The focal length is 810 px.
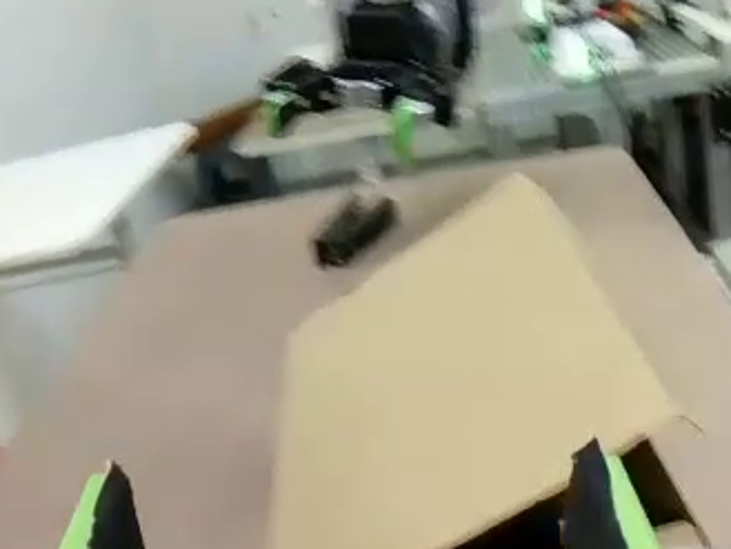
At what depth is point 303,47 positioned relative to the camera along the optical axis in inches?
128.04

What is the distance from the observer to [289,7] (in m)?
3.178

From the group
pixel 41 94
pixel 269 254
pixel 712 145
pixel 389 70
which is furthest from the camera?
pixel 41 94

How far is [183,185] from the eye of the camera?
10.288 ft

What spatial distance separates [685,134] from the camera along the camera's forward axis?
6.479ft

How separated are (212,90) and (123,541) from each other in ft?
11.051

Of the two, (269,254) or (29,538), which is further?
(269,254)

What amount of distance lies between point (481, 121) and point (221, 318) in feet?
3.886

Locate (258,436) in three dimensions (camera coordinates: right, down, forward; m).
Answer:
(-0.075, 0.117, 0.566)

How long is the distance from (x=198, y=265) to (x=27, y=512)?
1.260 ft

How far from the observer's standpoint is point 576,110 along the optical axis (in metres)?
1.763

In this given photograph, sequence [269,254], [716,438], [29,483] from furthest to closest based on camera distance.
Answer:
[269,254] → [29,483] → [716,438]

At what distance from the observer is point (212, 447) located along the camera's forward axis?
56.1 cm

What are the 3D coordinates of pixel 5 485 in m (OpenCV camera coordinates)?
(-0.269, 0.163, 0.555)

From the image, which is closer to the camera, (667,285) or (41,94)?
(667,285)

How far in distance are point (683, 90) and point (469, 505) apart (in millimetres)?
1687

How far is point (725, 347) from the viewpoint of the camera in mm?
541

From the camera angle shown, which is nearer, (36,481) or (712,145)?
(36,481)

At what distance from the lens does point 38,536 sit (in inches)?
19.54

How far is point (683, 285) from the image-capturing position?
62.8cm

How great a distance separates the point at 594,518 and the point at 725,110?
6.323ft

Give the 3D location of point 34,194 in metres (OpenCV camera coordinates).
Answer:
(-0.557, -0.133, 1.276)

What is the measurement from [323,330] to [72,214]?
75.8 centimetres
